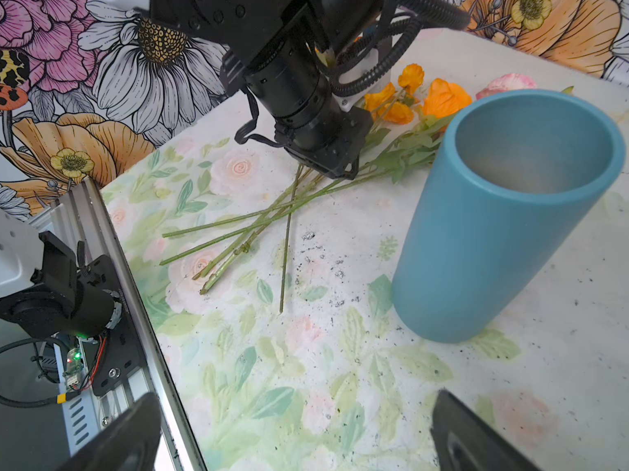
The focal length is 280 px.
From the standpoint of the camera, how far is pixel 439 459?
88 millimetres

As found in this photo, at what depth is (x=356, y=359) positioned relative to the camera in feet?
0.999

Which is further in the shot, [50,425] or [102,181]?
[102,181]

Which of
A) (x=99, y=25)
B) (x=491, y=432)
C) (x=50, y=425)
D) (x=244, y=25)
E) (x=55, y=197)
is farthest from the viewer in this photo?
(x=55, y=197)

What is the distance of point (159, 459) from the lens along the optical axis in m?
0.280

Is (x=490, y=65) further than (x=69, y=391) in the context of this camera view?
Yes

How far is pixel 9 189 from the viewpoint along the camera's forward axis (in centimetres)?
46.7

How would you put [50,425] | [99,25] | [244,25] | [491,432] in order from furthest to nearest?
[99,25]
[50,425]
[244,25]
[491,432]

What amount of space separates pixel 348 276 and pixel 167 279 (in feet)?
0.871

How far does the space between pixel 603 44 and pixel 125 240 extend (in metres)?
0.778

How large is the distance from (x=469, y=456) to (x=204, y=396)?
0.318 meters

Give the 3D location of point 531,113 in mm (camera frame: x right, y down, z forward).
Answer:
(115, -60, 159)

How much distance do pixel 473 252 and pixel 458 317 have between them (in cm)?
9.0

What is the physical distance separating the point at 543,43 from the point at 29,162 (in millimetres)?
901

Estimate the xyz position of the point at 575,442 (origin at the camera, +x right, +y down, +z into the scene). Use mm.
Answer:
(227, 170, 248)

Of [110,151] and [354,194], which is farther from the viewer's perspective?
[110,151]

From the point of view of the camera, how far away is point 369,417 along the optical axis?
276mm

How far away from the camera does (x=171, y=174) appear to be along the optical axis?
49.9cm

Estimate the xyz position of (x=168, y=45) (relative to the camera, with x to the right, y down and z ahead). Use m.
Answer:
(-0.271, -0.325, 0.504)

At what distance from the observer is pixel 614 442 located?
0.245 meters

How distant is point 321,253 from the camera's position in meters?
0.373

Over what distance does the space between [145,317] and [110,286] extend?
3.11 inches

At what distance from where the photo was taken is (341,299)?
0.339 metres
